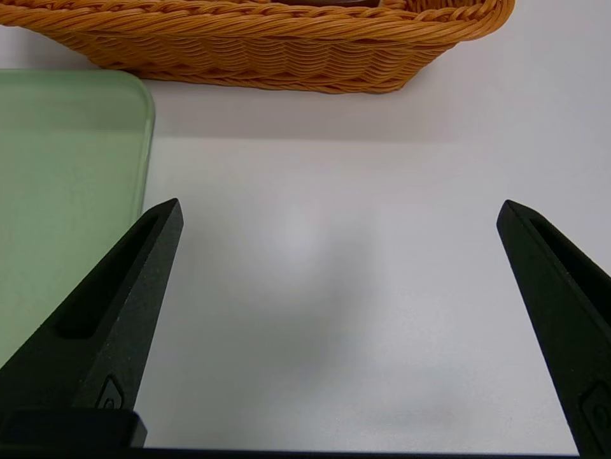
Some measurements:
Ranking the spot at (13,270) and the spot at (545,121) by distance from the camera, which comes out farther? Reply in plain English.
The spot at (545,121).
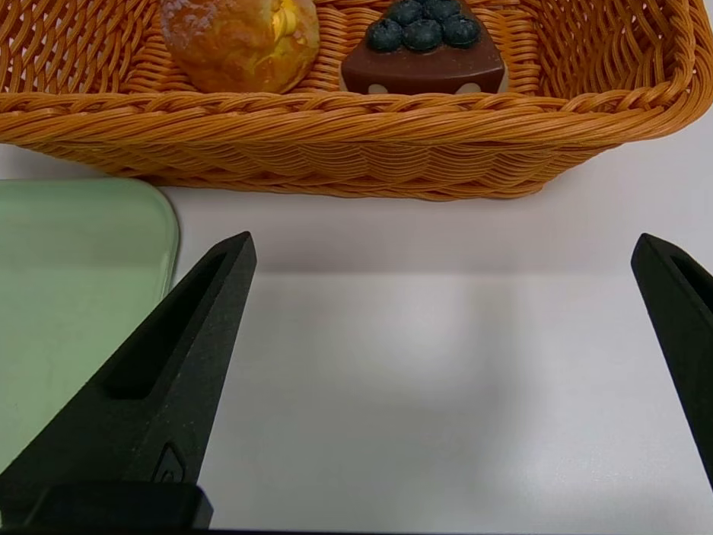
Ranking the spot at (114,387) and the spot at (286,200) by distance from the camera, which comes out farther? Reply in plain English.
The spot at (286,200).
